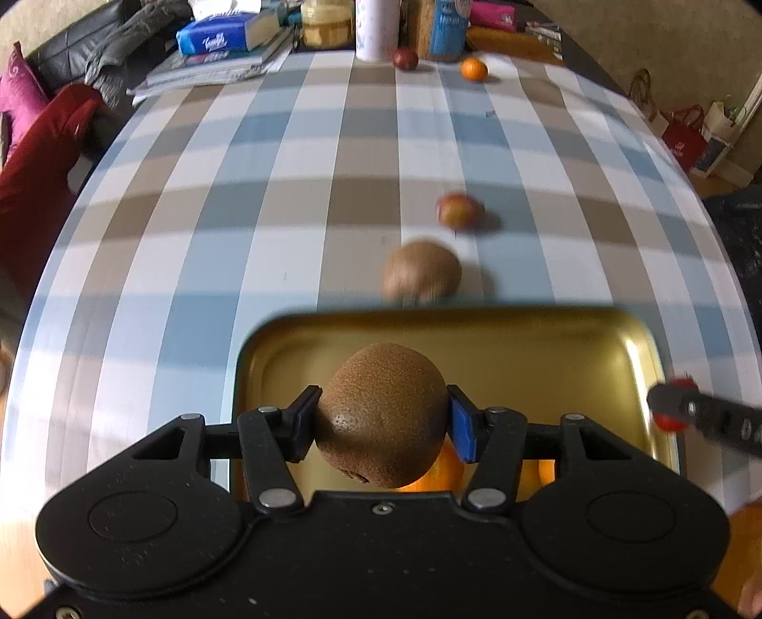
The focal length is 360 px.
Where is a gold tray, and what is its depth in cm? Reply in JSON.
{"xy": [546, 364], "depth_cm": 25.0}
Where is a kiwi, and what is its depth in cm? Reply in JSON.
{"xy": [382, 409], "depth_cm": 11.6}
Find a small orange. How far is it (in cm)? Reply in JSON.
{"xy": [472, 69], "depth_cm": 41.4}
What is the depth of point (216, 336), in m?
0.254
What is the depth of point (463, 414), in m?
0.113
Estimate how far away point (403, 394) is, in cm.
11.9
